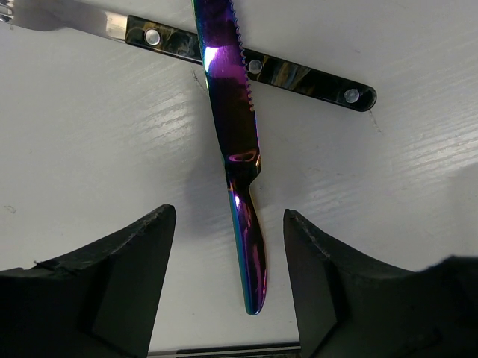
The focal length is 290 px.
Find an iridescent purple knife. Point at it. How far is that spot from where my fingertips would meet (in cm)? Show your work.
Where the fingertips would meet: at (226, 214), depth ≈ 14.9 cm
Iridescent purple knife: at (218, 30), depth ≈ 12.1 cm
Forward = object depth - fingertip depth = 12.1 - 14.9 = -2.8 cm
Right of the fingertips ≈ -0.2 cm
Down from the fingertips ≈ -7.9 cm
Total distance = √(forward² + right² + down²) = √((-2.8)² + (-0.2)² + (-7.9)²) = 8.4 cm
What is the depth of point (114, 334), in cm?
8.1
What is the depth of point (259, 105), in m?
0.145
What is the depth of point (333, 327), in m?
0.070
